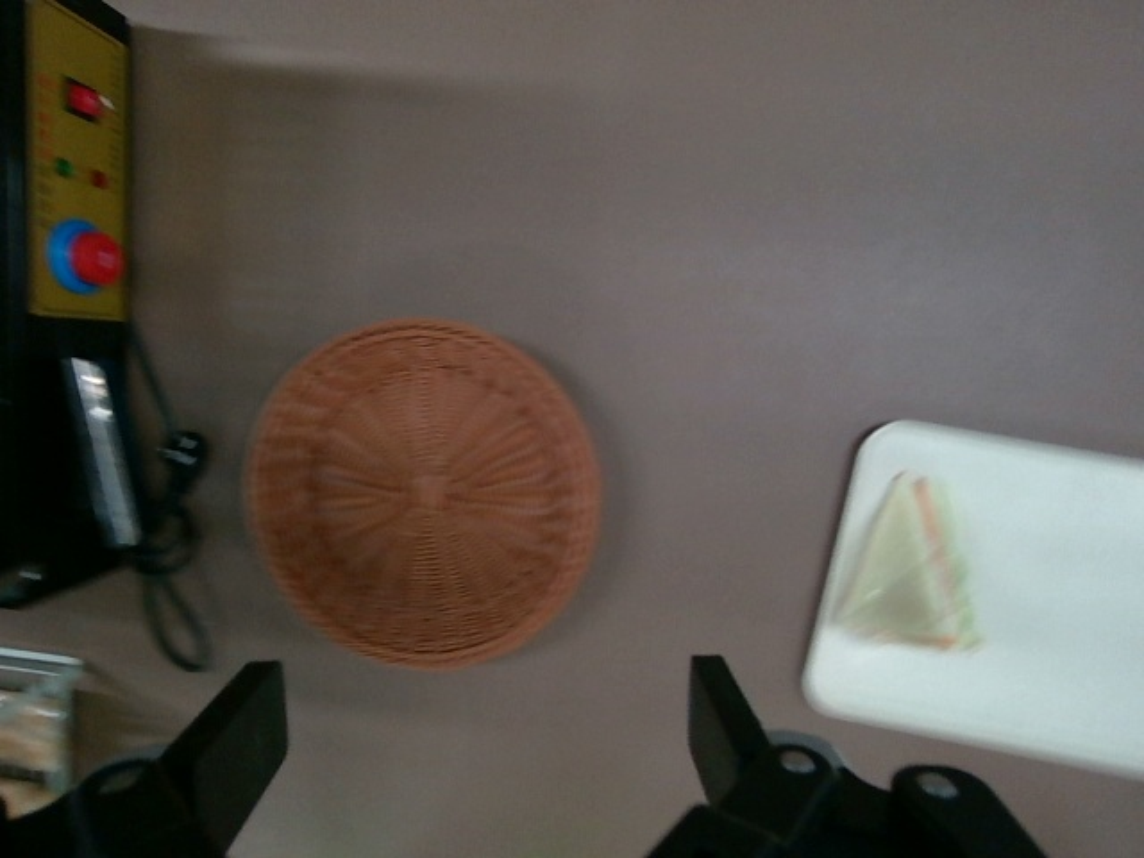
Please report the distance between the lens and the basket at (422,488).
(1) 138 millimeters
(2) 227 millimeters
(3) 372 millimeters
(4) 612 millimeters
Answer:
4
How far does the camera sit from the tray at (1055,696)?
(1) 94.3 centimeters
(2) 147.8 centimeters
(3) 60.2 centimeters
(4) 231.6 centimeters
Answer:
3
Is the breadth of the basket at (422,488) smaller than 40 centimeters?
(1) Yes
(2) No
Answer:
1
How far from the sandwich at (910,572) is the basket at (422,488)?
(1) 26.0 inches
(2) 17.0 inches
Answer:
2
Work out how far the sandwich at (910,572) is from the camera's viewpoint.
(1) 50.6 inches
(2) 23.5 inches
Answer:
2
